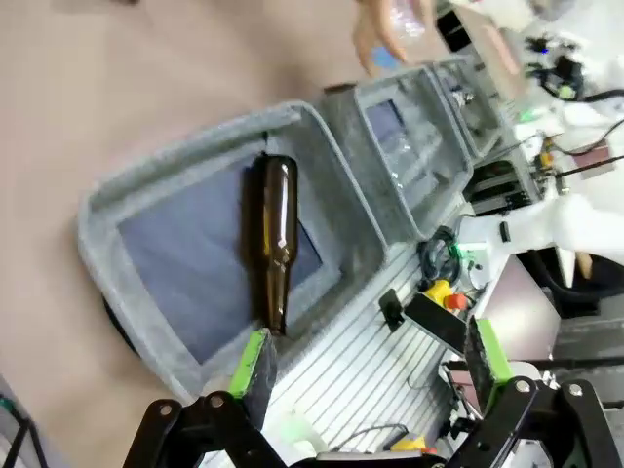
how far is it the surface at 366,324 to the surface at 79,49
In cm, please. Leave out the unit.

66.9

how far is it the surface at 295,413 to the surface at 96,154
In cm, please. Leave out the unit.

50.1

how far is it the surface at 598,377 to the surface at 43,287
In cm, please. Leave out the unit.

358.0

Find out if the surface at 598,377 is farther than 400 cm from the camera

nope

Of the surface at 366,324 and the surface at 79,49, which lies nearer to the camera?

surface at 79,49

